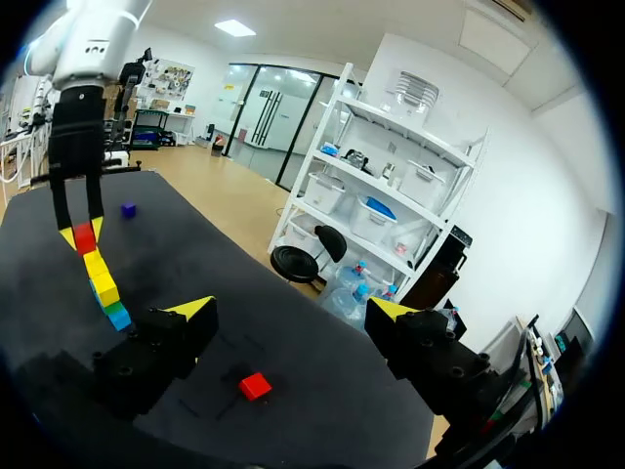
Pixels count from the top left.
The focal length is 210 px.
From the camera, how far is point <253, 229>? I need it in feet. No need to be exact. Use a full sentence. The camera sees point <253, 229> at a depth of 7 ft.
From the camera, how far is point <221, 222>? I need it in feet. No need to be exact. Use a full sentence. The camera sees point <221, 222> at a depth of 7 ft.
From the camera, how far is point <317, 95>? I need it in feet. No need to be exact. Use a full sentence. The camera sees point <317, 95> at a depth of 10 ft.
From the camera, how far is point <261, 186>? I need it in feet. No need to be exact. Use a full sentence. The camera sees point <261, 186> at a depth of 11 ft.
